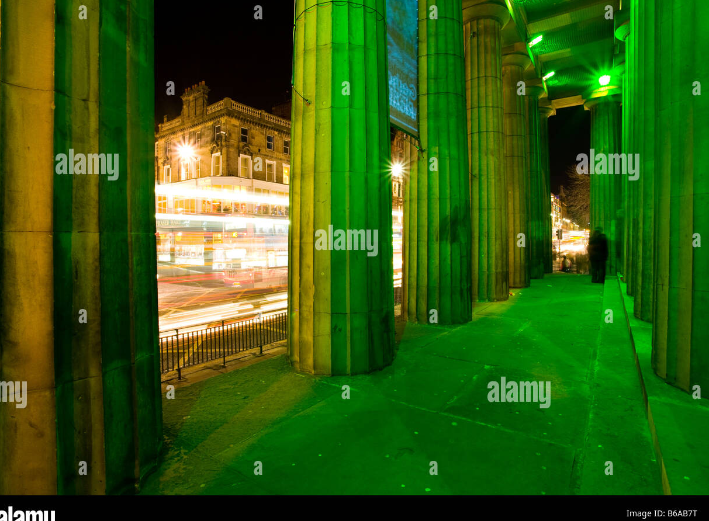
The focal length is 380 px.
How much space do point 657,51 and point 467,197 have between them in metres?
5.71

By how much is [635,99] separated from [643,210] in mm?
4093

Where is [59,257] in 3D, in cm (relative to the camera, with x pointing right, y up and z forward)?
(-244, 2, 305)

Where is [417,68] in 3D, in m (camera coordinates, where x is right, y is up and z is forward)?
(1.67, 5.15, 10.23)

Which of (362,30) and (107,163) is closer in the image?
(107,163)

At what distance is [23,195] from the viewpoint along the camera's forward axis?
292cm

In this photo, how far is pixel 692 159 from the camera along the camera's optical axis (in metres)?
4.96

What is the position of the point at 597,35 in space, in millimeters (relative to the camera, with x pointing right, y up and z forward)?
(13156, 12222, 20954)

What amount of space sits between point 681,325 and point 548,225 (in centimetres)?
2094

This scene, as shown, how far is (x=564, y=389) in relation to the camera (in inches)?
227

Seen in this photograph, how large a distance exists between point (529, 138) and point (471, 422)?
883 inches

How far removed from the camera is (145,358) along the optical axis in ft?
12.6

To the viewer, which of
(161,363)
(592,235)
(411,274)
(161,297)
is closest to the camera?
(161,363)

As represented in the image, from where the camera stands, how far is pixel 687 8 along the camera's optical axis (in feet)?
16.5

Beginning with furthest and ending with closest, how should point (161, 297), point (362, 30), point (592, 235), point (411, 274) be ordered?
point (592, 235)
point (161, 297)
point (411, 274)
point (362, 30)

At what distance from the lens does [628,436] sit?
14.3ft

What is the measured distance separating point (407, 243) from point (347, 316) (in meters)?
5.01

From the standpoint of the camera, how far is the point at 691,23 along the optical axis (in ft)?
16.4

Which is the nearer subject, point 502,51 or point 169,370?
point 169,370

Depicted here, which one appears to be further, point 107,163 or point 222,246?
point 222,246

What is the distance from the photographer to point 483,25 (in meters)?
14.6

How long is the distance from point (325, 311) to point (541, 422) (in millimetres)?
3635

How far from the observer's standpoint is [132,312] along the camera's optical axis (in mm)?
3714
